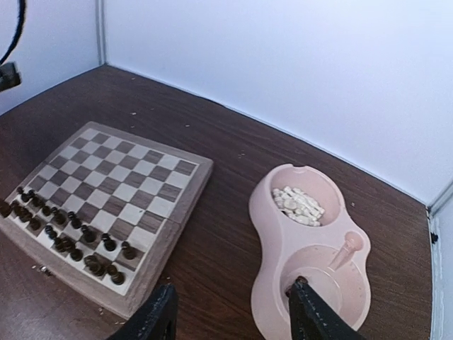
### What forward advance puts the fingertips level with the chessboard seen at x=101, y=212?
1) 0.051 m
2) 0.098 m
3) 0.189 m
3

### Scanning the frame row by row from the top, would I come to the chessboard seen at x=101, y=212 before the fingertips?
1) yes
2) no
1

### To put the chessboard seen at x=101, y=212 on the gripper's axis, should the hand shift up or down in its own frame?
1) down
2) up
1

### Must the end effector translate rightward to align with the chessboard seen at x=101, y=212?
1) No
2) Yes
1

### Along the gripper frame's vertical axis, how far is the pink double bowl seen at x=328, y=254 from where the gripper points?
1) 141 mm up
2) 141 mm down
2

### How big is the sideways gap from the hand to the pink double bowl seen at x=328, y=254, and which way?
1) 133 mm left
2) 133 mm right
2

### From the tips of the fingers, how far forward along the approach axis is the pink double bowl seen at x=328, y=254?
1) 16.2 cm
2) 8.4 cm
1

